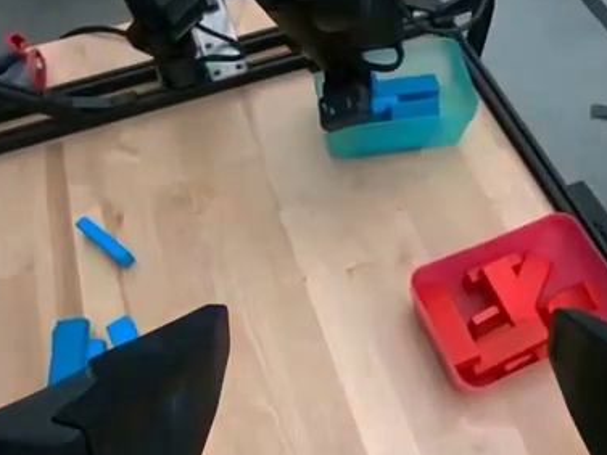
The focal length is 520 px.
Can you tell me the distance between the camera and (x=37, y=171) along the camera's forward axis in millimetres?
681

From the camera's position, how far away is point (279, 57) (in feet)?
2.382

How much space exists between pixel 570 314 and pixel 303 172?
554 mm

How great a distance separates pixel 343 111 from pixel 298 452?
0.337m

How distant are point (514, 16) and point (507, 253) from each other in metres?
1.777

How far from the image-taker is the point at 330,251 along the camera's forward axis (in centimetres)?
58.7

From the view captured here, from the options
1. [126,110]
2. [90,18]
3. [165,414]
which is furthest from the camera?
[90,18]

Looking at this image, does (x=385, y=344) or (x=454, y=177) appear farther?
(x=454, y=177)

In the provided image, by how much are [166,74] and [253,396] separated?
0.423 meters

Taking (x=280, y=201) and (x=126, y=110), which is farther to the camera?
(x=126, y=110)

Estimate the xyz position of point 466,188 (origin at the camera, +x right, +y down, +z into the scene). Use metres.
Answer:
(0.196, -0.046, 0.611)

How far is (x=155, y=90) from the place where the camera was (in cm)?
71.2

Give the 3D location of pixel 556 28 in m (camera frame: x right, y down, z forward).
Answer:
(0.964, -0.760, 1.910)

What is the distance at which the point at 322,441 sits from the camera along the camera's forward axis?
490mm

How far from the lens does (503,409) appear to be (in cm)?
48.6

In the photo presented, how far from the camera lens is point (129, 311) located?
0.575 metres

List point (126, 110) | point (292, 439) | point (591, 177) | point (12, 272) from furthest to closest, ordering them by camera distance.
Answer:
1. point (591, 177)
2. point (126, 110)
3. point (12, 272)
4. point (292, 439)

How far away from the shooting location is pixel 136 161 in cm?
67.5

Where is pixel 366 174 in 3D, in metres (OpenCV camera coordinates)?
(0.078, -0.065, 0.635)

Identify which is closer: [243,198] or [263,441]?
[263,441]

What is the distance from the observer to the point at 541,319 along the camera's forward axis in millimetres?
488

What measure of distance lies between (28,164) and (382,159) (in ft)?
1.467

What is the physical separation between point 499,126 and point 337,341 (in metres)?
0.348
